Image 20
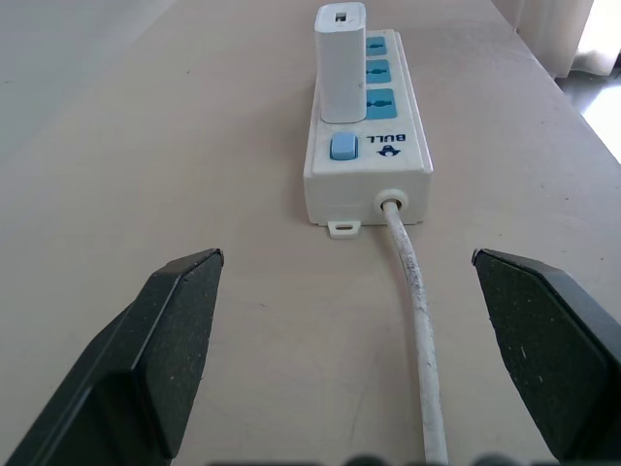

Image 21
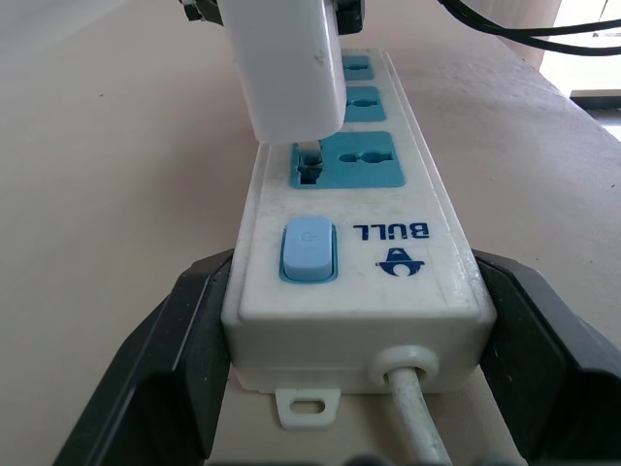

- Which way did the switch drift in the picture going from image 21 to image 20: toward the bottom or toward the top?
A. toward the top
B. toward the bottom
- A.
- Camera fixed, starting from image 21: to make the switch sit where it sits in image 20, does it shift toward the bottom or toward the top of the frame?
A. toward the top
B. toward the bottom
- A.
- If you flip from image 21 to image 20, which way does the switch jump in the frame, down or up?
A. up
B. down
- A.
